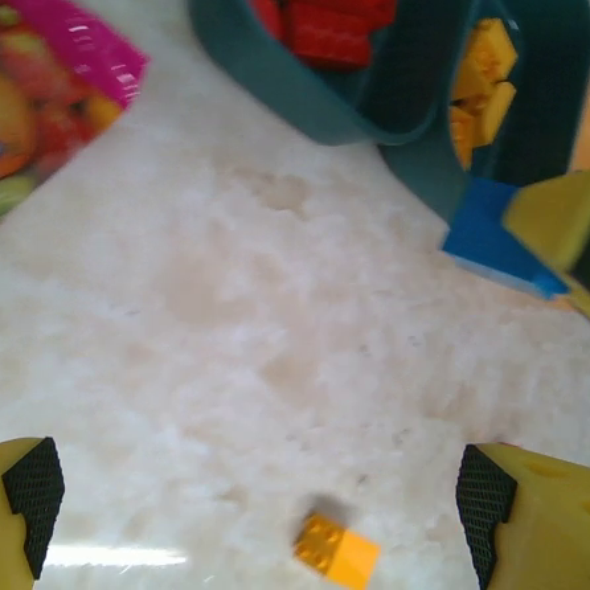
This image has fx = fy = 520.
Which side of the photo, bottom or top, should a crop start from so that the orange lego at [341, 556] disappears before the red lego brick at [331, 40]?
bottom

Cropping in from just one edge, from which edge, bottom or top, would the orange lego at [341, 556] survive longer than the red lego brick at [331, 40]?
top

